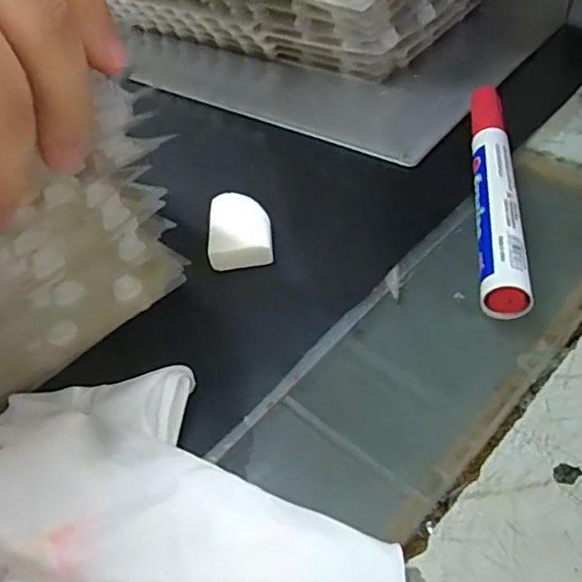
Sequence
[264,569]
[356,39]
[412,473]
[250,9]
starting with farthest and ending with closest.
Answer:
[250,9] > [356,39] > [412,473] > [264,569]

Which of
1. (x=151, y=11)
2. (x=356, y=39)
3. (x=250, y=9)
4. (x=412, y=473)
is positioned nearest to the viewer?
(x=412, y=473)

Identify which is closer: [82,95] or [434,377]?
[82,95]

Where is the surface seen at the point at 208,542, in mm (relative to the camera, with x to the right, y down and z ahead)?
(-21, 63, 150)

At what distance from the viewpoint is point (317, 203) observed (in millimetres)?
441

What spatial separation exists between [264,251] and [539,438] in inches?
4.77

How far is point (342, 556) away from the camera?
14.7cm

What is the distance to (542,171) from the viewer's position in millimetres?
269

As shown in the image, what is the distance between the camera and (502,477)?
17.2 cm

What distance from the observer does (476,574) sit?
6.10 inches

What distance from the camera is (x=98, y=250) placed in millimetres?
218

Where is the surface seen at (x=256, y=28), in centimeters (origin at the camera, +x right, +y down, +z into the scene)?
(-2.1, -16.0, 36.7)

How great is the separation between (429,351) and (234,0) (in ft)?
0.89

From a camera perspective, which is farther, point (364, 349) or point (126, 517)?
point (364, 349)

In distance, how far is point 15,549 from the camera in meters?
0.15

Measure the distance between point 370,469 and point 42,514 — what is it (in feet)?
0.30

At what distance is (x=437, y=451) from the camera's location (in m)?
0.18

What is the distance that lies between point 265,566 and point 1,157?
0.12m

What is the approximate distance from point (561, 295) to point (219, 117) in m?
0.32

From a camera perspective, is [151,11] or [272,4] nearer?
[272,4]

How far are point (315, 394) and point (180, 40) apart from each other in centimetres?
32.1

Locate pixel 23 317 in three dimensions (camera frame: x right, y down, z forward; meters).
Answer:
(-0.090, 0.009, 0.203)

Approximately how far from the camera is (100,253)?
0.717ft
